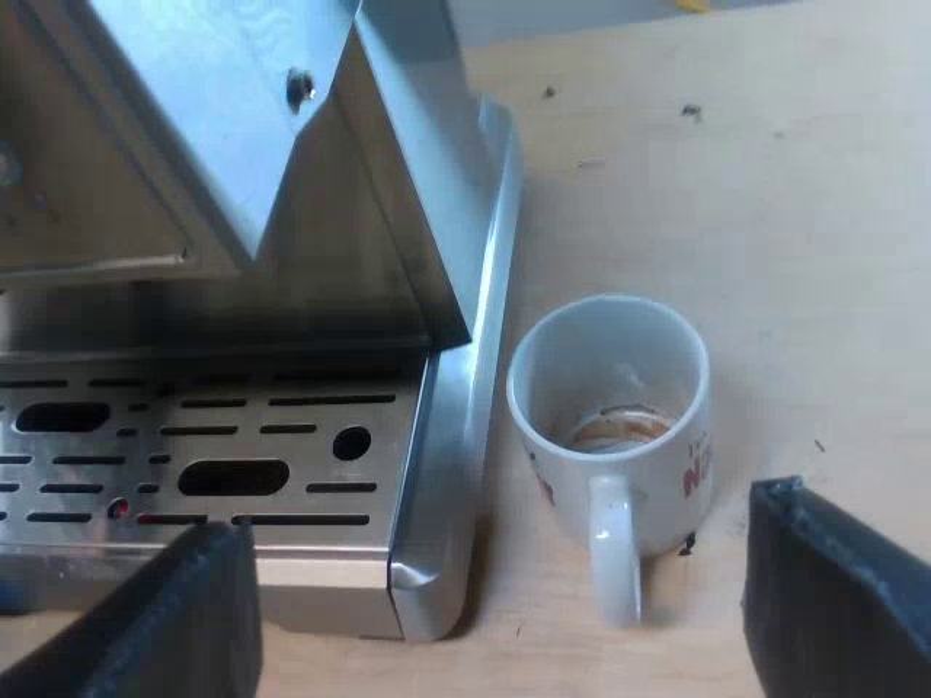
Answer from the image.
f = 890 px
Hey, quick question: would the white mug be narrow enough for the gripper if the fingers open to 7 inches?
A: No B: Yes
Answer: B
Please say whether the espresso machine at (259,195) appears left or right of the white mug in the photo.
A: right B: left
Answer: B
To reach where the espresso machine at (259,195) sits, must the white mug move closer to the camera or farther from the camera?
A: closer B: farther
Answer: A
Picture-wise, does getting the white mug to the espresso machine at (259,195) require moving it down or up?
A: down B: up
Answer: B
